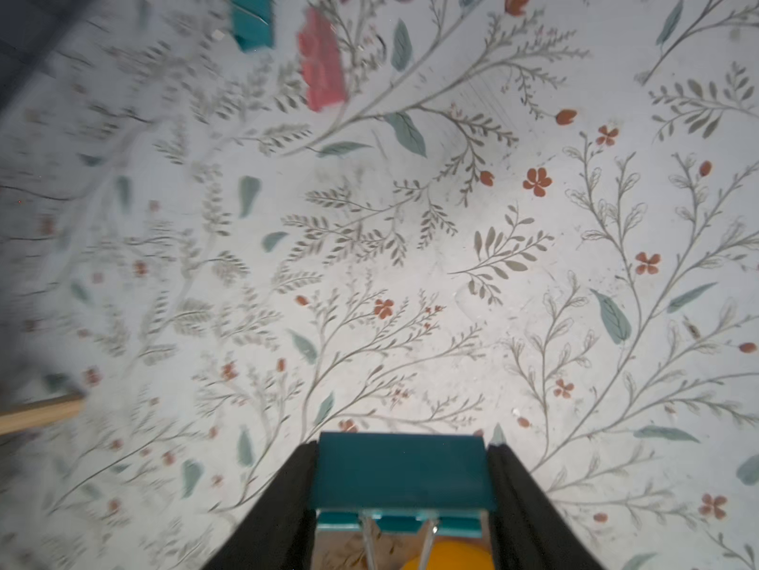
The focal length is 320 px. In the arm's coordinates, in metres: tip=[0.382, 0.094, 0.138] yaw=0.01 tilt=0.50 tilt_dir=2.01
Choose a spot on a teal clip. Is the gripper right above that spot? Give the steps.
Teal clip: at (401, 476)
Where the gripper would land: (408, 461)
Offset right in the image ≈ 0.000 m
Offset up in the image ≈ 0.002 m
Image right, in the arm's axes = (cos(yaw), sin(yaw)) = (cos(0.01), sin(0.01)) = (1.000, 0.010)
Image up, in the arm's axes = (-sin(yaw), cos(yaw)) = (-0.010, 1.000)
Move = offset right × image right + offset up × image up = 0.000 × (1.000, 0.010) + 0.002 × (-0.010, 1.000) = (0.000, 0.002) m
Target = tip + move = (0.382, 0.094) + (0.000, 0.002) = (0.382, 0.096) m
Length of the move = √(0.000² + 0.002²) = 0.002 m
Lined up (within 0.02 m)? 0.002 < 0.02, so yes
